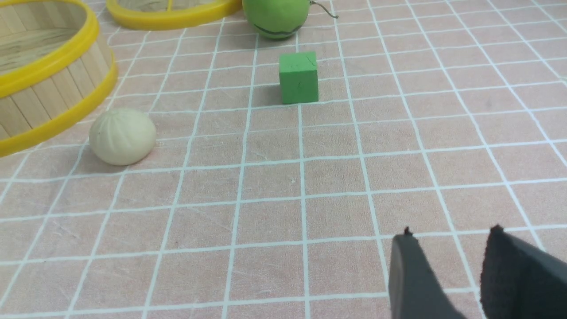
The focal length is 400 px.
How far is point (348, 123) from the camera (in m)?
0.35
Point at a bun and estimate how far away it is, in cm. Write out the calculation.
Position in the image: (122, 137)
Opposite edges: (121, 166), (124, 108)
Size in the image = sqrt((124 - 121)^2 + (166 - 108)^2) = 58 px
Real size ≈ 4.8 cm
Depth = focal length * real size / size in the image = 400 * 4.8 / 58 = 33.1 cm
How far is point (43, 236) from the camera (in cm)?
29.1
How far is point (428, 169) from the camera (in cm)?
30.3
